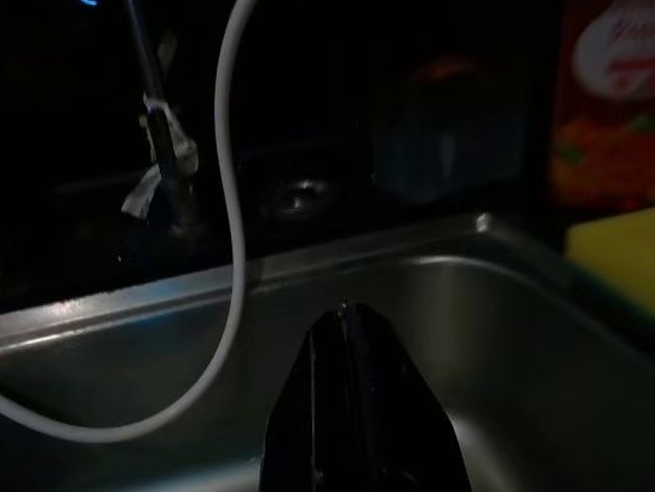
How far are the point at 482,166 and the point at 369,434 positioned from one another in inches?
16.31

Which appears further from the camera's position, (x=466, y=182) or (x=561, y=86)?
(x=466, y=182)

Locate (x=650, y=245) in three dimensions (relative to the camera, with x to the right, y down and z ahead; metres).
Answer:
(0.181, 0.000, 0.277)

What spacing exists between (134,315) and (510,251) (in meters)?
0.308

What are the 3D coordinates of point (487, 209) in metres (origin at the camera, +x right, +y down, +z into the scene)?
(0.142, -0.033, 0.434)

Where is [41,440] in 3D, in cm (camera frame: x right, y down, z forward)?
(-23.5, 16.0, 38.3)

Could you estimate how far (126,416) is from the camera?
0.400 meters

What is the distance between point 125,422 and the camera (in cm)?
40.1

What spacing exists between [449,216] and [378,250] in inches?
2.89

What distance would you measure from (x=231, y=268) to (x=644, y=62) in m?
0.334

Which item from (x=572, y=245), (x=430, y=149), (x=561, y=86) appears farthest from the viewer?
(x=430, y=149)

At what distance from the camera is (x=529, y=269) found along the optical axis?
1.222 ft

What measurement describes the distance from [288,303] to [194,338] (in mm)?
84

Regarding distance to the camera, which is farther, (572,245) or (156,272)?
(156,272)

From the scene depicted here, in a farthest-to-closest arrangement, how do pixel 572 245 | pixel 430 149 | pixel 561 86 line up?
1. pixel 430 149
2. pixel 561 86
3. pixel 572 245

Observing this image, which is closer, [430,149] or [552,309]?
[552,309]

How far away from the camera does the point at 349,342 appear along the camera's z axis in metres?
0.086

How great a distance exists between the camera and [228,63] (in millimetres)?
314

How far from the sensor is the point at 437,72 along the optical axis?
41.4 centimetres

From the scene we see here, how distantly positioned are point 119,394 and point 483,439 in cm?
31.7

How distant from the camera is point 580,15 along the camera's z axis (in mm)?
337

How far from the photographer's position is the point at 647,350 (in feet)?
0.915

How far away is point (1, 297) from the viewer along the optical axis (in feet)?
1.247
